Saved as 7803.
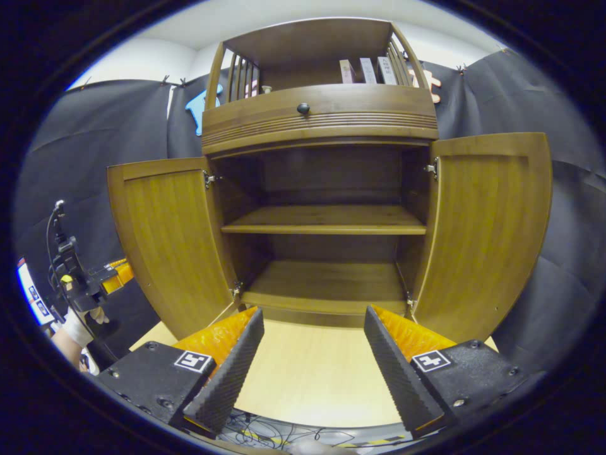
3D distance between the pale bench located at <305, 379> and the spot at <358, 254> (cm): 62.4
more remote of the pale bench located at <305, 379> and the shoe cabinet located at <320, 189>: shoe cabinet
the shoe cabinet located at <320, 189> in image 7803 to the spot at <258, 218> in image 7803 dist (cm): 31.5
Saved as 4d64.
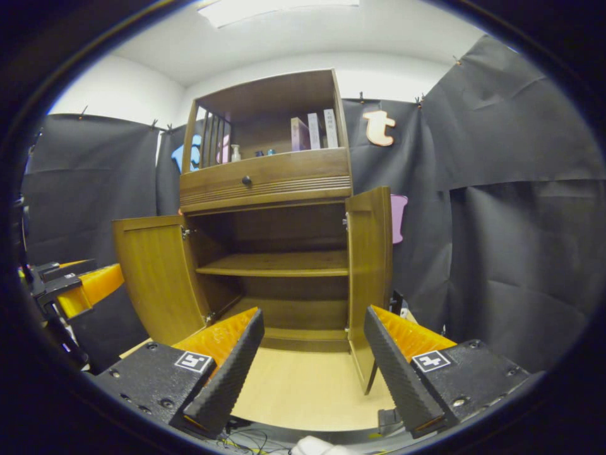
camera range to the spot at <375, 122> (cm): 102.2
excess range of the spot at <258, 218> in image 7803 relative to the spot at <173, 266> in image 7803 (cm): 23.1
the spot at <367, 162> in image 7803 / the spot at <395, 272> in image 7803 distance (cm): 51.2
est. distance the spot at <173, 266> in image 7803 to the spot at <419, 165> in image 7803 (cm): 67.1
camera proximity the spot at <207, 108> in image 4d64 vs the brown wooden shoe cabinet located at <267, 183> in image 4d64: brown wooden shoe cabinet located at <267, 183> in image 4d64
